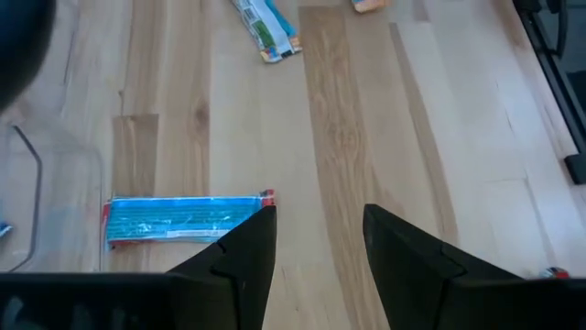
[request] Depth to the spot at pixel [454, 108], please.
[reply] 27.0 centimeters
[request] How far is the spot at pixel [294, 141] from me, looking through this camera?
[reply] 25.3 centimeters
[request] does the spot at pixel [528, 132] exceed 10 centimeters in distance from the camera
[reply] yep
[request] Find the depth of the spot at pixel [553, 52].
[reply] 29.4 centimeters
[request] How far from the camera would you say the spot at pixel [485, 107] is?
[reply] 27.2 centimeters
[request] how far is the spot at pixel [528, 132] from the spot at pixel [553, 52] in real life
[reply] 10.0 centimeters
